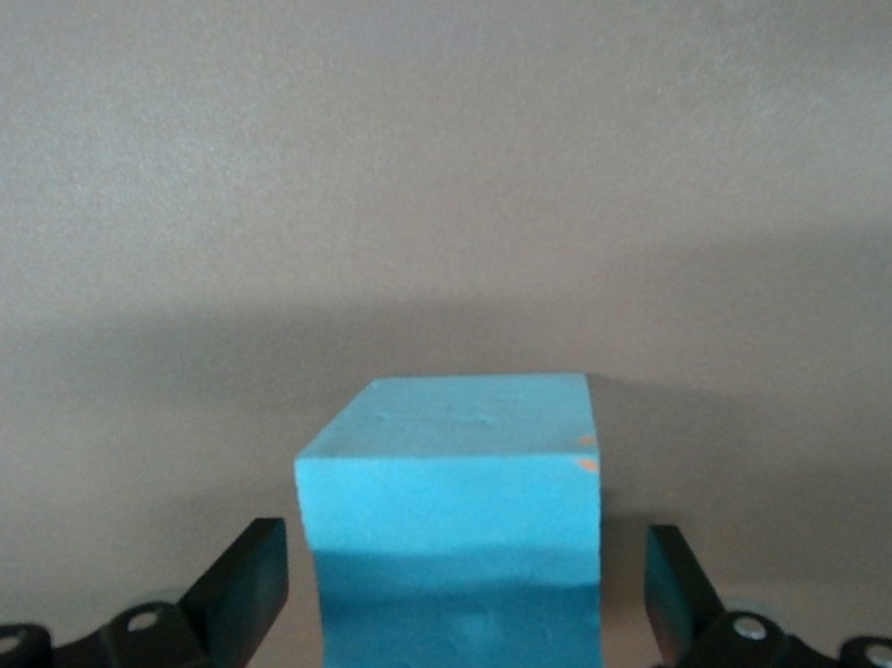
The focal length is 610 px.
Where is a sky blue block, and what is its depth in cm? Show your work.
Pixel: (454, 553)
Endpoints: (306, 539), (599, 534)
Size in the image = √((599 − 306)² + (539 − 534)²) = 293 px
True size ≈ 5.9 cm
Distance from the camera = focal length × true size / size in the image = 610 × 5.9 / 293 = 12.3 cm
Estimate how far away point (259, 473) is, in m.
0.186
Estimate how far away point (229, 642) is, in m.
0.119
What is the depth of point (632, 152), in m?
0.161
